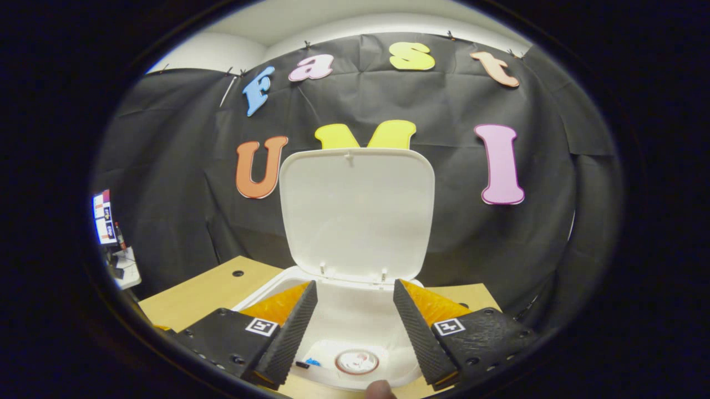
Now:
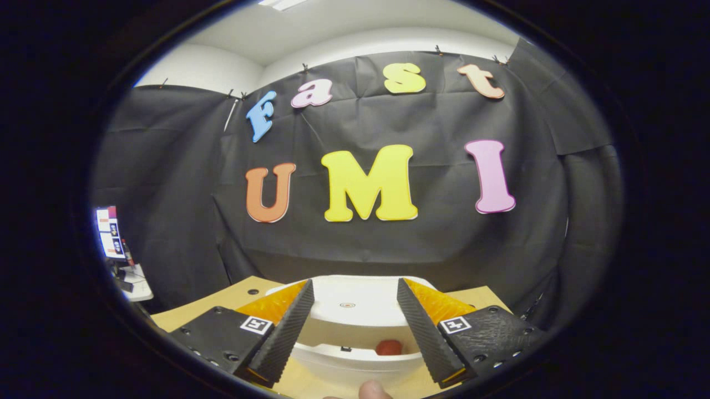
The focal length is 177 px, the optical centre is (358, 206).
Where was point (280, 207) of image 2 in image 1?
[269, 182]
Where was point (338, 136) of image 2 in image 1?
[335, 109]
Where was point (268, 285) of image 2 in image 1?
[255, 266]
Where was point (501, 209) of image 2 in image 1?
[509, 202]
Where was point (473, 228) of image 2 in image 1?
[476, 218]
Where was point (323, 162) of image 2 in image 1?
[316, 134]
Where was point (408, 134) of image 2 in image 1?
[412, 110]
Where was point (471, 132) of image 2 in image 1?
[482, 116]
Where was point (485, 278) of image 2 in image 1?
[482, 274]
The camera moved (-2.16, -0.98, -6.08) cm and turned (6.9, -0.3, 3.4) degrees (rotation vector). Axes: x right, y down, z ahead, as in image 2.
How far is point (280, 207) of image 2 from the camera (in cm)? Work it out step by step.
Match in image 1: (269, 182)
Lens distortion: too large to triangulate
Depth by eye ≈ 74.3 cm
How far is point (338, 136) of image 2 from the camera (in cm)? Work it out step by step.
Match in image 1: (335, 109)
Lens distortion: too large to triangulate
Depth by eye ≈ 67.1 cm
